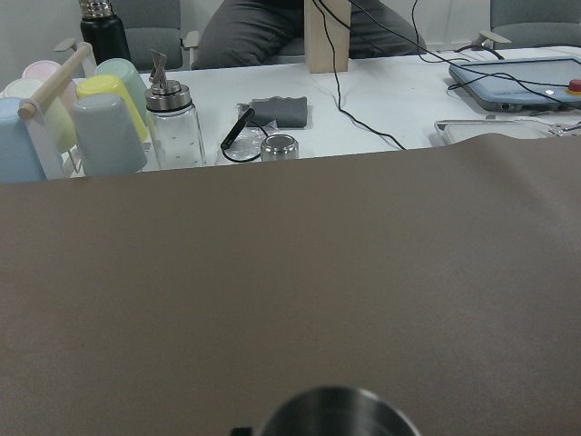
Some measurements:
As seen in the photo, which lies farther from the camera: the point at <342, 392> or the point at <155, 198>?

the point at <155, 198>

How far does the point at <428, 322> lie from the point of view of this shot?

approx. 0.285 meters

ok so the point at <388, 356> and the point at <111, 64>, which one is further away from the camera in this shot

the point at <111, 64>

What's the depth to the point at <578, 414>?

approx. 0.232 meters

What is the distance between the camera and the point at <385, 339>?

approx. 0.277 meters

Could you work out the distance between the point at <342, 392> and the point at <385, 339>?

approx. 0.050 meters

